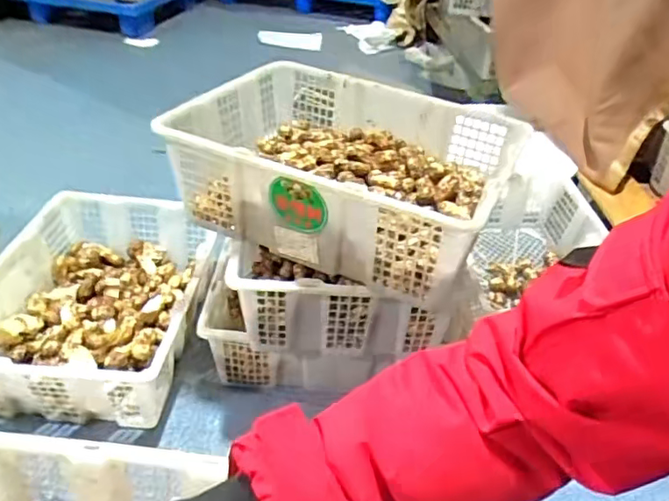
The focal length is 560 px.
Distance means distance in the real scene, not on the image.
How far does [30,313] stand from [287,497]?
855 millimetres

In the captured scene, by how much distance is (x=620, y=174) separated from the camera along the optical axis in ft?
4.33

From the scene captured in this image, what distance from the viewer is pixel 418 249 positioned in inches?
26.93

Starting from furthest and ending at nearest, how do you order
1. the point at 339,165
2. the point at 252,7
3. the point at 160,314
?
the point at 252,7 > the point at 160,314 > the point at 339,165

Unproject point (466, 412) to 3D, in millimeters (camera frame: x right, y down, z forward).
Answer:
(92, 113, 384)

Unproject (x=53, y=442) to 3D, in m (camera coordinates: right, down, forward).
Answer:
(-0.271, 0.186, 0.554)

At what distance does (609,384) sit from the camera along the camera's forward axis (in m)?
0.31

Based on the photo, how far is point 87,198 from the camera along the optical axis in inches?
45.93

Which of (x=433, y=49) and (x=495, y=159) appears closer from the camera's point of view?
(x=495, y=159)

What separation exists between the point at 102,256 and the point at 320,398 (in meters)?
0.54

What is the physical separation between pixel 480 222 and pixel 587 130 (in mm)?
880

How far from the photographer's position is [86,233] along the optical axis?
46.69 inches

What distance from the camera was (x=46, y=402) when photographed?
91.0 cm

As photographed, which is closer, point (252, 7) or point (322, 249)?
point (322, 249)

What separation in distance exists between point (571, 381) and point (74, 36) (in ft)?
7.68

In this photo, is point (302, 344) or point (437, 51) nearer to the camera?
point (302, 344)

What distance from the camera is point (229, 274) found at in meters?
0.76

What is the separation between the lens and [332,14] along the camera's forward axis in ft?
8.11

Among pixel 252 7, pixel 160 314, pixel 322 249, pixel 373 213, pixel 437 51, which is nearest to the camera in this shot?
pixel 373 213

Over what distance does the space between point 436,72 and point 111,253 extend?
136.4cm

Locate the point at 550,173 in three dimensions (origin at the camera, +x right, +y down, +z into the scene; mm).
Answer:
(533, -189, 1355)

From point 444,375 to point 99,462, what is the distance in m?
0.36

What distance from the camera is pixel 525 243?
53.41 inches
